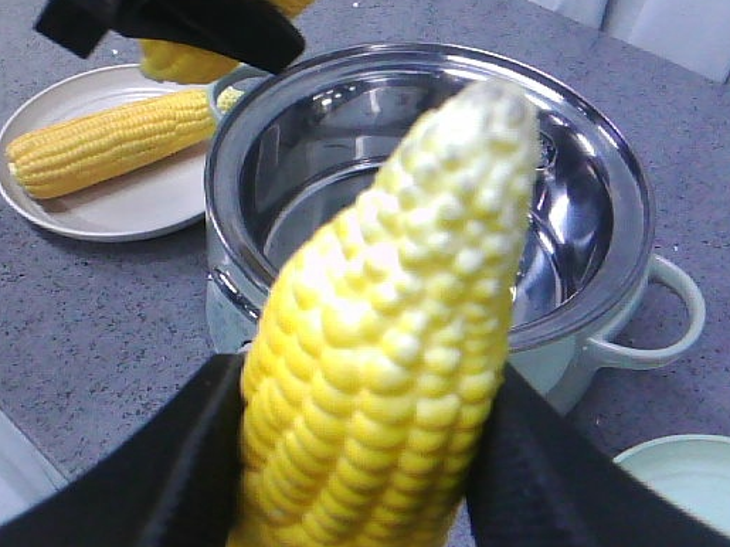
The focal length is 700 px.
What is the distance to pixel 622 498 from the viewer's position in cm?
7.9

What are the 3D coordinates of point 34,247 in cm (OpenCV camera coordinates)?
(-23.1, -1.9, 49.2)

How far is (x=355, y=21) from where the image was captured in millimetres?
689

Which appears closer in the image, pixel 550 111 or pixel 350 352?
pixel 350 352

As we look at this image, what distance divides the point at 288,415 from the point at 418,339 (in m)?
0.022

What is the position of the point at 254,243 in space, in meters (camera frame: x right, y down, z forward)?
(-0.054, -0.015, 0.340)

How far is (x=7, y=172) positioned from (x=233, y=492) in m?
0.507

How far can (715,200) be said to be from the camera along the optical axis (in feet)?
1.817

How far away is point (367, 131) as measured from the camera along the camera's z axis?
0.458 metres

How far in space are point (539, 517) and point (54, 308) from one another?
17.57 inches

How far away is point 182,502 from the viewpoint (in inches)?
3.08

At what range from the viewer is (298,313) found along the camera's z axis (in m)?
0.099

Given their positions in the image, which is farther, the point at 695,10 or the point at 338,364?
the point at 695,10

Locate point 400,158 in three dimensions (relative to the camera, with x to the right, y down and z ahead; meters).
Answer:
(0.005, -0.015, 0.092)

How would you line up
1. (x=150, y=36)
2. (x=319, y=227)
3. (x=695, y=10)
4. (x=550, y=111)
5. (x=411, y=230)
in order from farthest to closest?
(x=695, y=10)
(x=319, y=227)
(x=550, y=111)
(x=150, y=36)
(x=411, y=230)

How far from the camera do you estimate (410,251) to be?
9.0cm

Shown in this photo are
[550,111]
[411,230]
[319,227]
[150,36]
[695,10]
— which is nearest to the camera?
[411,230]

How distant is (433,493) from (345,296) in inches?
1.25

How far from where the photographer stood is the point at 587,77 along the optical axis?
2.127 ft

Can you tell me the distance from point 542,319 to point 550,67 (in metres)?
0.408

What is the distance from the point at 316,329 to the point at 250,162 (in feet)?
1.007

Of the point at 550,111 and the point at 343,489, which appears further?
the point at 550,111

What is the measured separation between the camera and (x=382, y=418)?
0.314 ft
